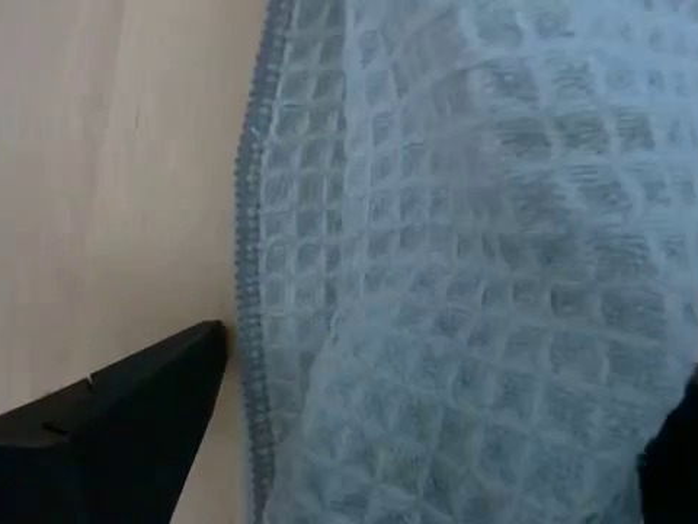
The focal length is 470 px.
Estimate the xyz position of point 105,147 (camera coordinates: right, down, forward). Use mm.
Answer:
(-57, -27, 109)

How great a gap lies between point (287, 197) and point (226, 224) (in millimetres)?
17

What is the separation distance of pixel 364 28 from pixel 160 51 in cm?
4.9

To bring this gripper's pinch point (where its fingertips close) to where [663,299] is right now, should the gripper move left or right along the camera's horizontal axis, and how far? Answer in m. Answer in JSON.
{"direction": "right", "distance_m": 0.034}

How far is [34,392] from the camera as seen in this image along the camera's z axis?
0.109m

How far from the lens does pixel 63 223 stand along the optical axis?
0.109 metres

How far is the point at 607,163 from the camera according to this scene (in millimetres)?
66

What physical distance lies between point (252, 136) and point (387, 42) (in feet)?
0.119

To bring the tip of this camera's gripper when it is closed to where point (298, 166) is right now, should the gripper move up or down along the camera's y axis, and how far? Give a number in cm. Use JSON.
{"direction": "up", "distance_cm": 4.1}

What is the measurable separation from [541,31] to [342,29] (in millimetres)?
48

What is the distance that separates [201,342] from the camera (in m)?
0.092

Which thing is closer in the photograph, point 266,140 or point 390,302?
point 390,302

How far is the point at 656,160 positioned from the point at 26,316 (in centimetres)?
12.9

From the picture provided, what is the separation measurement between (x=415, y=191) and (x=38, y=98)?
91 mm

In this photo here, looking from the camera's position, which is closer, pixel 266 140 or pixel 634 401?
pixel 634 401

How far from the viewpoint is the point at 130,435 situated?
68mm

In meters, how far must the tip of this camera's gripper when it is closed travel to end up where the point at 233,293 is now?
0.039

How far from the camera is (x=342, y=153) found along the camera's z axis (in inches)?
4.04

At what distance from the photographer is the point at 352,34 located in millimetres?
98

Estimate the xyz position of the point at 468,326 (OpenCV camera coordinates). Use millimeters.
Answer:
(19, 10, 74)

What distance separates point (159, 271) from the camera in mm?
109

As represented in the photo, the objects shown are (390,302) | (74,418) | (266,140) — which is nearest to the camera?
(74,418)

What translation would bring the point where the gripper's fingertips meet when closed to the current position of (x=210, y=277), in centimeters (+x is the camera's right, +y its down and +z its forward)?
(-4.2, -1.6, 0.0)

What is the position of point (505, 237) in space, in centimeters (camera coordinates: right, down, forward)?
(2.3, -0.4, 7.1)

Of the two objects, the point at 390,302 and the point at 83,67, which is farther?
the point at 83,67

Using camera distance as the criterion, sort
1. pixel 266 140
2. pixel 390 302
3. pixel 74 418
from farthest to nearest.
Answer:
pixel 266 140
pixel 390 302
pixel 74 418

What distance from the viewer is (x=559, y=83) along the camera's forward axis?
0.220 feet
